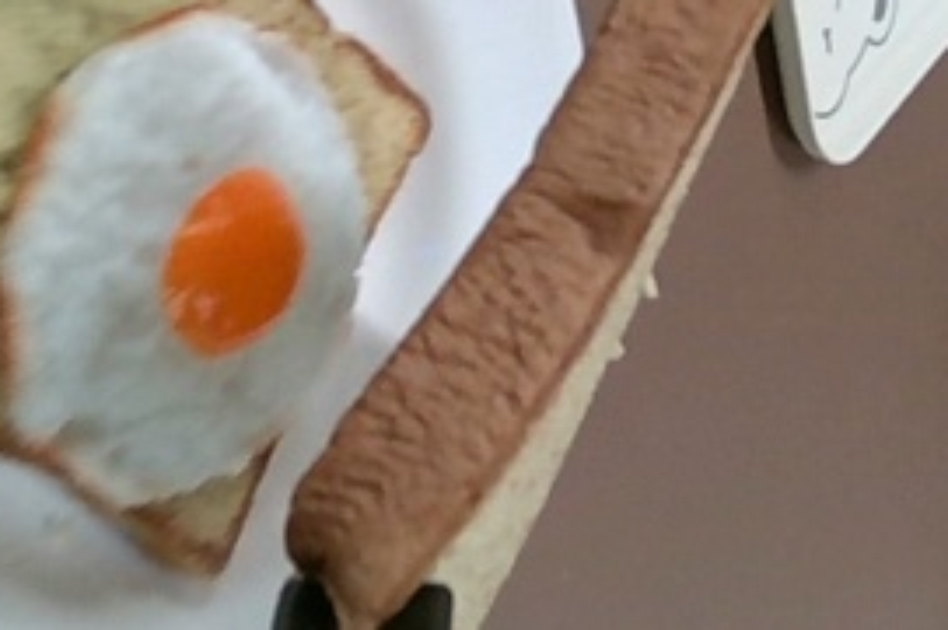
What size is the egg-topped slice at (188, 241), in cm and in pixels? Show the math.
True size: about 9.0 cm
Edges: (94, 496), (264, 37)
Size in the image = sqrt((264 - 94)^2 + (496 - 37)^2) = 489 px
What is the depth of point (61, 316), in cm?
22.5
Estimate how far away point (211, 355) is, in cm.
25.0
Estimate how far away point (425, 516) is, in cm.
15.1
